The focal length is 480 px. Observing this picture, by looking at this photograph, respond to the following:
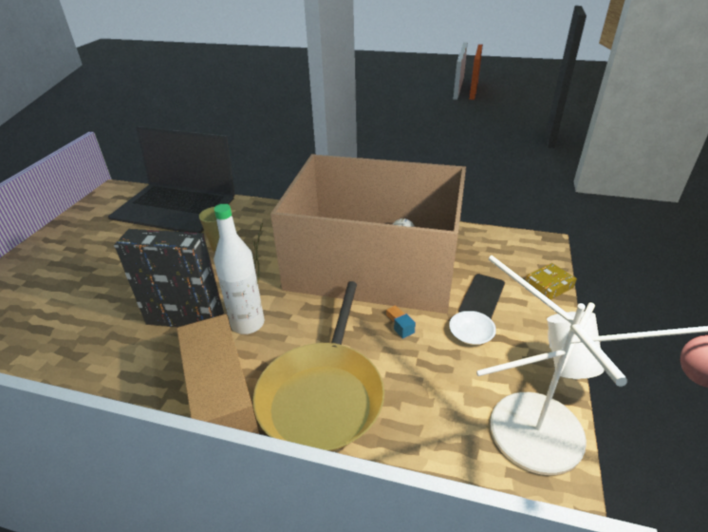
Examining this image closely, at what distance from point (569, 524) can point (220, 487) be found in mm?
543

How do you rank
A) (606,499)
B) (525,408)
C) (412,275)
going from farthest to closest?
1. (606,499)
2. (412,275)
3. (525,408)

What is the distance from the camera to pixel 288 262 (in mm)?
1124

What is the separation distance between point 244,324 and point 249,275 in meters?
0.126

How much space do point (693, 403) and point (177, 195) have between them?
185.2cm

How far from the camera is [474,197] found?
2759mm

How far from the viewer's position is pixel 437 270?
3.407 feet

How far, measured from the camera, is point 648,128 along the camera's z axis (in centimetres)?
246.8

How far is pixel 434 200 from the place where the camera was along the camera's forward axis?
1.269 meters

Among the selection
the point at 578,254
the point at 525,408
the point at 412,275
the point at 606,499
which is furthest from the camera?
the point at 578,254

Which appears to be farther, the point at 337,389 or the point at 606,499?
the point at 606,499

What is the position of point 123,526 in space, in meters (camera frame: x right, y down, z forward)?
(-0.515, 0.583, 1.090)

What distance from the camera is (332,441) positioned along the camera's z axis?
85.7 centimetres

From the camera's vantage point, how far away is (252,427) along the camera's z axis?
0.840 m

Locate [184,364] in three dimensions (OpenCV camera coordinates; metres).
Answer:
(-0.307, 0.178, 0.880)

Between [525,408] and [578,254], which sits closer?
[525,408]

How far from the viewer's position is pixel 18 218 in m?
1.357

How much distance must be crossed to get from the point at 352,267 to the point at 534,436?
1.625 ft

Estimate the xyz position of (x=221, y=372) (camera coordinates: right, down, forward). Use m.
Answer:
(-0.235, 0.190, 0.863)

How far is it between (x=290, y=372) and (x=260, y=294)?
0.271 m

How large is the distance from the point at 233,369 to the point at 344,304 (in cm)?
28.3

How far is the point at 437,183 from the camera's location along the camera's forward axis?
123.6 centimetres
